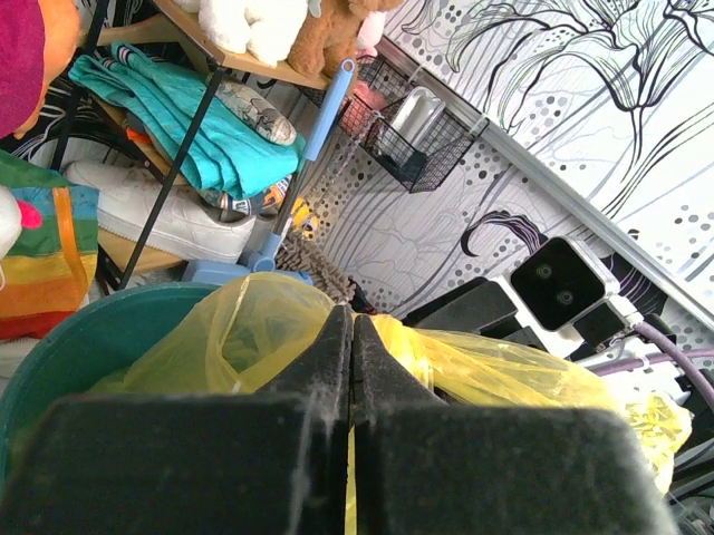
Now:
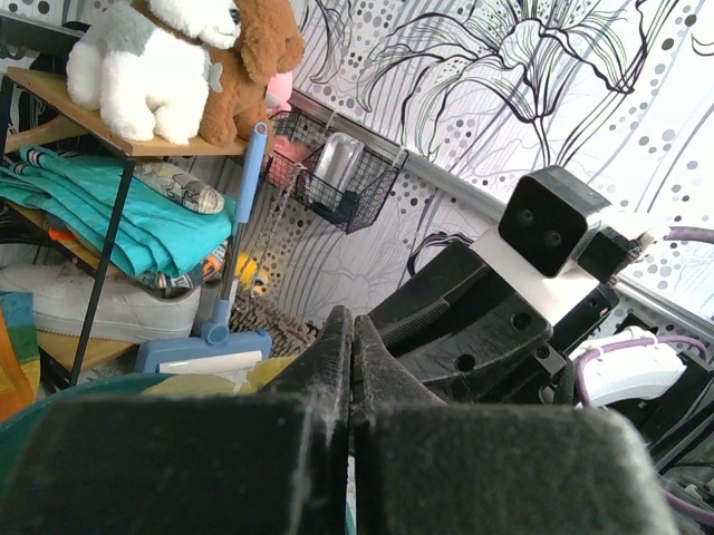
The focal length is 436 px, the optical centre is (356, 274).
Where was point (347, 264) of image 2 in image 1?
[399, 226]
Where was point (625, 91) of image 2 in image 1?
out of view
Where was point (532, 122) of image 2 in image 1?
[631, 111]
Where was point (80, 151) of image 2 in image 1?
[165, 58]
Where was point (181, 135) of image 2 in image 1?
[271, 55]
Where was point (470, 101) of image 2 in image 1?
[567, 78]
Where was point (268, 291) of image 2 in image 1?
[314, 238]
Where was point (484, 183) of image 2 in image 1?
[562, 168]
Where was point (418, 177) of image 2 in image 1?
[493, 149]
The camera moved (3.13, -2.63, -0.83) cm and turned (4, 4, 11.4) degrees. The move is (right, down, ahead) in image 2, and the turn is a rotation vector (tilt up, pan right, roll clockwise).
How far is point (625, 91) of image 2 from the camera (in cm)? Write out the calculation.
In image 1: out of view, so can't triangulate
Estimated depth ≈ 66.7 cm
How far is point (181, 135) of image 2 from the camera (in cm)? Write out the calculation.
In image 1: (271, 55)
Lens distortion: small
Without the rotation = (271, 55) rotated by (-4, -4, -11.4) degrees = (204, 112)
Parallax in x = 204 − 181 = 23 px
Pixels from centre = 204 − 356 = -152 px
Depth = (focal length × move right − pixels from centre × move ahead) ÷ parallax = (436 × 3.13 − (-152) × (-0.83)) ÷ 23 = (1364.68 − 126.16) ÷ 23 = 1238.52 ÷ 23 = 53.8 cm
